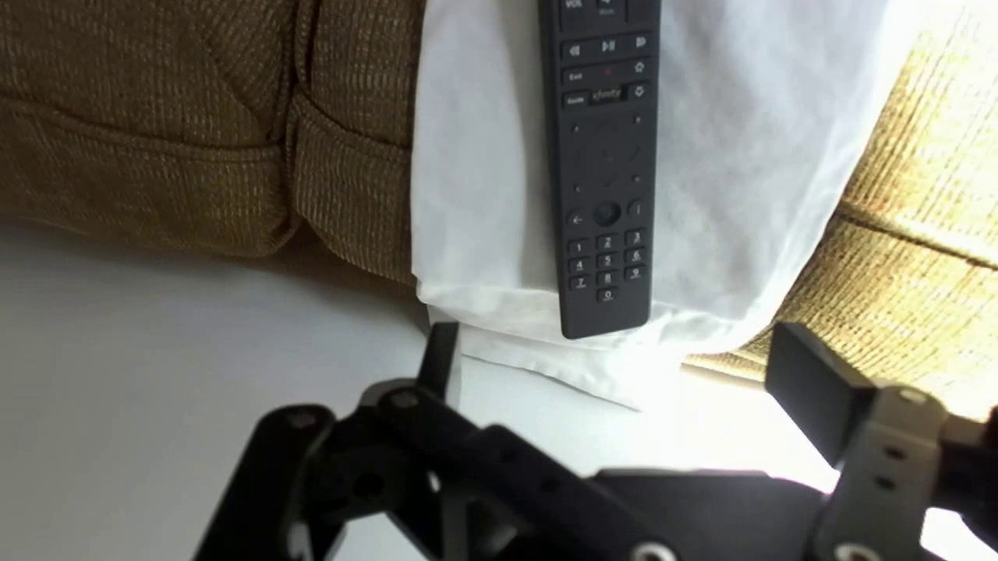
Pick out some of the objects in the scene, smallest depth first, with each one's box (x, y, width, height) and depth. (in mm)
- black remote control: [539, 0, 121, 339]; 219 mm
- white cloth: [412, 0, 504, 407]; 227 mm
- brown corduroy couch: [0, 0, 998, 417]; 299 mm

